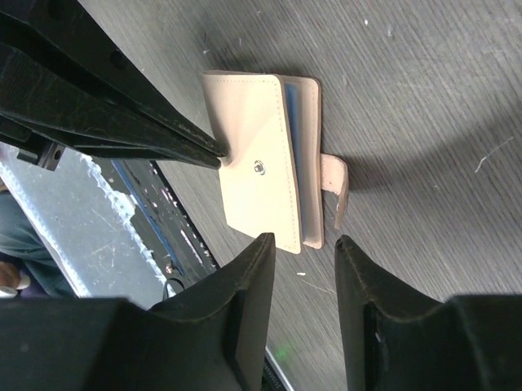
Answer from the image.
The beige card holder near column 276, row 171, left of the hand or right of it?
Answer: Left.
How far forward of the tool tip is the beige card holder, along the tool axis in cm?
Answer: ~5.4 cm.
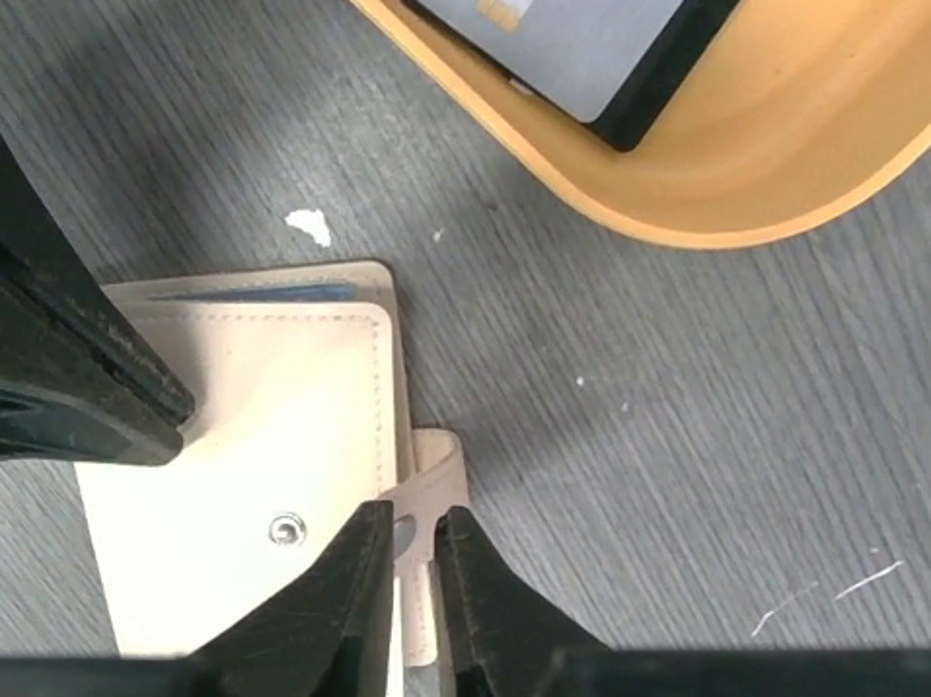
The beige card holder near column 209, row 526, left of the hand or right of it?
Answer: Left.
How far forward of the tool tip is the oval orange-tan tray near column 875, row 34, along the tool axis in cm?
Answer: ~6.9 cm.
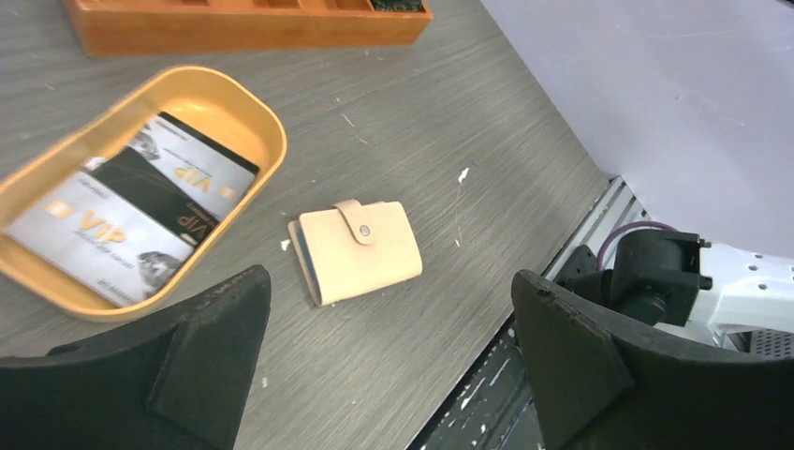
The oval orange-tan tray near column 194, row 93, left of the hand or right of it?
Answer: Left.
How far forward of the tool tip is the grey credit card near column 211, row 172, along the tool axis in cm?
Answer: ~14.9 cm.
